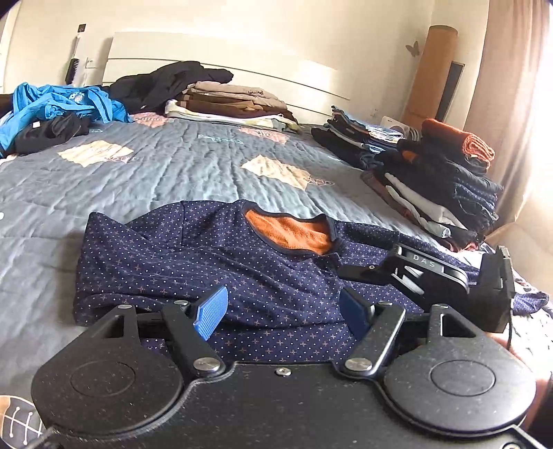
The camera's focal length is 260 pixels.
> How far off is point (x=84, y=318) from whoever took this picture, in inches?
7.0
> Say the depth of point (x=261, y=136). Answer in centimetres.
106.6
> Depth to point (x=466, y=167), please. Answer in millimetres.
560
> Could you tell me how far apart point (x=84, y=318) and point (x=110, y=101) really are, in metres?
0.913
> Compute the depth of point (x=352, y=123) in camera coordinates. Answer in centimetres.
109.7
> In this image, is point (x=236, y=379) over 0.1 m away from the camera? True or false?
False
